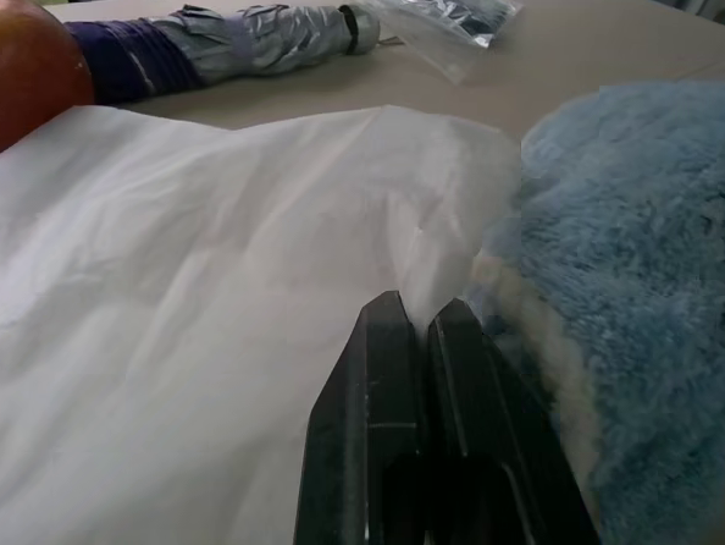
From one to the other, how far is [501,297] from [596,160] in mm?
48

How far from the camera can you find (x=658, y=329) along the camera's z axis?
0.082 m

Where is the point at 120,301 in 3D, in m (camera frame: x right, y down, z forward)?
(-0.065, 0.008, 0.129)

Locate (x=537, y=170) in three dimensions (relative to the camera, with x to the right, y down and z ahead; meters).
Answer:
(0.045, -0.027, 0.125)

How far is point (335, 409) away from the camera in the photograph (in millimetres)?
65

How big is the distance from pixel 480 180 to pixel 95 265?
0.109 m

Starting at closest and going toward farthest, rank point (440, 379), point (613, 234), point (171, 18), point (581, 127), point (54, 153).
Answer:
1. point (440, 379)
2. point (613, 234)
3. point (581, 127)
4. point (54, 153)
5. point (171, 18)

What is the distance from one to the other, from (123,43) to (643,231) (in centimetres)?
31.3

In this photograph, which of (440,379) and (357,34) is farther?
(357,34)

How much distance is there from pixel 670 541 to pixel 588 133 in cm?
9.5

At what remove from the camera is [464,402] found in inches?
2.48

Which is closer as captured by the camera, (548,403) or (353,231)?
(548,403)

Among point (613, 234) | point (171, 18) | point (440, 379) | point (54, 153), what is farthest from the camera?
point (171, 18)

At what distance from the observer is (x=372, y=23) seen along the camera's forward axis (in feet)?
1.254

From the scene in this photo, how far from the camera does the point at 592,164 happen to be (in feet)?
0.377

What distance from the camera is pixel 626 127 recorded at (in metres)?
0.120

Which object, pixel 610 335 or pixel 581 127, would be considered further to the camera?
pixel 581 127

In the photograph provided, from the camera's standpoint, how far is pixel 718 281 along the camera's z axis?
88 millimetres

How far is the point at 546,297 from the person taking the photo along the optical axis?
0.292ft

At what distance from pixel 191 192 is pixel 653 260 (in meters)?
0.127

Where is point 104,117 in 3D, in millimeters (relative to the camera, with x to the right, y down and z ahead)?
(-127, -76, 236)

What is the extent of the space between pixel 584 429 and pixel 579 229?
0.041m

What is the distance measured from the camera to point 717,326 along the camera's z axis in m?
0.085
